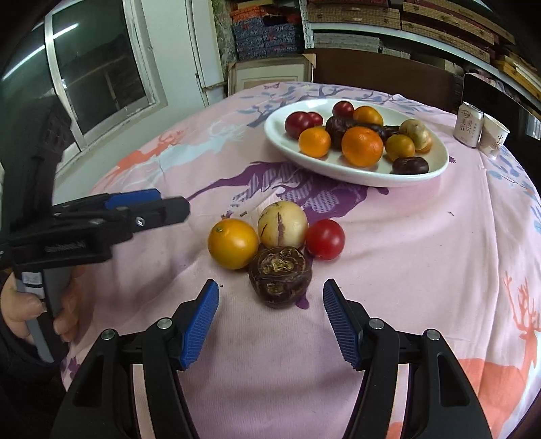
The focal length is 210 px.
How far is the pale striped melon from me, looking through this camera? Round it. Use a full sentence.
Answer:
The range from the camera to the pale striped melon is 0.15 m.
Would the red tomato go between two walls 0.01 m apart?
Answer:
No.
How much distance separates the camera from the dark purple fruit? Round it. Use a full sentence.
Answer:
The estimated depth of the dark purple fruit from the camera is 0.13 m.
To grasp the pale striped melon, what opening width is needed? Round it. Use a full sentence.
Answer:
The breadth of the pale striped melon is about 0.04 m.
